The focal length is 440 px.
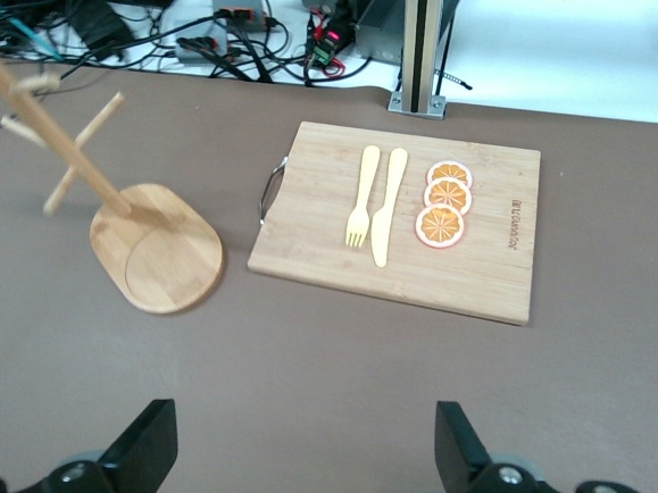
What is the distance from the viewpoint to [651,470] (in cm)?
39.9

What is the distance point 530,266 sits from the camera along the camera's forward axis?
0.495 metres

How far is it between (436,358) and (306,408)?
150 mm

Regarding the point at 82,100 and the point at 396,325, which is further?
the point at 82,100

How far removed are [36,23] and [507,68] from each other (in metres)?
0.877

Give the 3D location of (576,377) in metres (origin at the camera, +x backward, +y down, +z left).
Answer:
(-0.446, 0.136, -0.257)

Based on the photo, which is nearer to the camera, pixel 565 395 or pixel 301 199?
pixel 565 395

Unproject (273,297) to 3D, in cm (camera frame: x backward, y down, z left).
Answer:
(-53.1, 6.1, 6.7)

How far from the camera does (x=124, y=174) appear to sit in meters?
0.655

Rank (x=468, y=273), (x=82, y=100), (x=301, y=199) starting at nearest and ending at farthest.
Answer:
(x=468, y=273)
(x=301, y=199)
(x=82, y=100)

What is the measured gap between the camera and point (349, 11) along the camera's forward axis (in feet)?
2.397

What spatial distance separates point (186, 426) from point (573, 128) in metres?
0.616

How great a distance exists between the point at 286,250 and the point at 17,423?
1.192 ft

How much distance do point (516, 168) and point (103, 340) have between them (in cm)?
55.4

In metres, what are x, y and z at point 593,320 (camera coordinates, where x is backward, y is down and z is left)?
(-0.472, 0.081, -0.289)

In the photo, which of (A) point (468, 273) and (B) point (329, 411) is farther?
(A) point (468, 273)

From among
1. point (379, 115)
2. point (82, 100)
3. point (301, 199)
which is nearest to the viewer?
point (301, 199)

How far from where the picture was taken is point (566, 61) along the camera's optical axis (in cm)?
67.2

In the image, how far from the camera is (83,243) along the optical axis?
60.3 centimetres

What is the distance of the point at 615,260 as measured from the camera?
19.71 inches

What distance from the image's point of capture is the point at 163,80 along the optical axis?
2.451 ft

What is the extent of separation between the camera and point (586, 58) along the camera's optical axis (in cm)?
67.1

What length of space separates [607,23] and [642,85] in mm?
144
